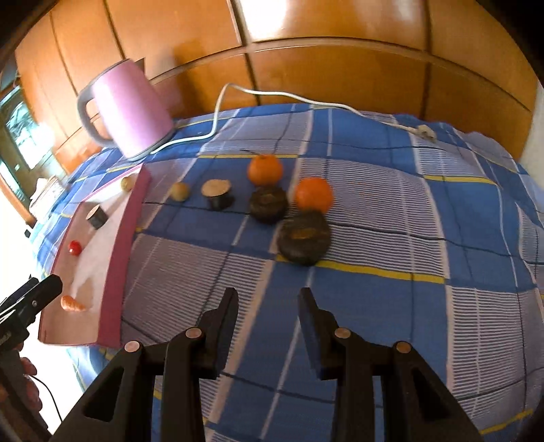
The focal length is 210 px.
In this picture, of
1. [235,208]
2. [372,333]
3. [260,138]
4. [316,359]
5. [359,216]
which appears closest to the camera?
[316,359]

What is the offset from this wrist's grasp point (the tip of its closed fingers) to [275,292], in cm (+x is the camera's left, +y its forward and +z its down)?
(-0.5, 3.3, 0.7)

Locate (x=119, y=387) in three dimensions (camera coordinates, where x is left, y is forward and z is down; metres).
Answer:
(0.051, 0.044, 0.052)

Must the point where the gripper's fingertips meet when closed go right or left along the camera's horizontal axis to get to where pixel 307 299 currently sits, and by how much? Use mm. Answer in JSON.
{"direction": "right", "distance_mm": 18}

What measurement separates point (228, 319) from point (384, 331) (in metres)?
0.114

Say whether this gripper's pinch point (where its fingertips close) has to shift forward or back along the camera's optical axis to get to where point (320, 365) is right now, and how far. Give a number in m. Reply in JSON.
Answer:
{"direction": "back", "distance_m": 0.067}

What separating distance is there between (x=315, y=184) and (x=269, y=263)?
0.083 metres

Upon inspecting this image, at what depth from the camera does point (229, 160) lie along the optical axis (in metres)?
0.288

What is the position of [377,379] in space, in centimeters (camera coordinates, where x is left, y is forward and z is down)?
(-7.7, 10.7, 9.9)

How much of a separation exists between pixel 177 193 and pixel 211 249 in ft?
0.313

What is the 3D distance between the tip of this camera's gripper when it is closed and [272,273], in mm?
45

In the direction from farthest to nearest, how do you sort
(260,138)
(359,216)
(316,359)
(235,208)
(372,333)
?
(260,138), (235,208), (359,216), (372,333), (316,359)

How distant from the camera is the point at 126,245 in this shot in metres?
0.207

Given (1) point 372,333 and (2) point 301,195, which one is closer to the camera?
(1) point 372,333

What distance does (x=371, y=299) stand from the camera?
14.4 cm

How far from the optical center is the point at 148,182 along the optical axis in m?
0.299

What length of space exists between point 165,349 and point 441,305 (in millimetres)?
196

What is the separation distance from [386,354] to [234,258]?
5.89 inches

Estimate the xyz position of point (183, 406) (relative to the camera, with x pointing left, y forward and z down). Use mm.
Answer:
(23, 40, 47)

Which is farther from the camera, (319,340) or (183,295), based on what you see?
(183,295)

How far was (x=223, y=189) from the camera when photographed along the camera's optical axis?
0.720 feet

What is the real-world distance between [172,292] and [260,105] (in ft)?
1.338

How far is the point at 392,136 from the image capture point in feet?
0.784

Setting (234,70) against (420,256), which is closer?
(420,256)

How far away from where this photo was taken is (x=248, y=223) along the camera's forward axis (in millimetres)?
212

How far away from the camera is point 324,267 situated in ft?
0.552

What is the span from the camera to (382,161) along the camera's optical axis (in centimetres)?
23.7
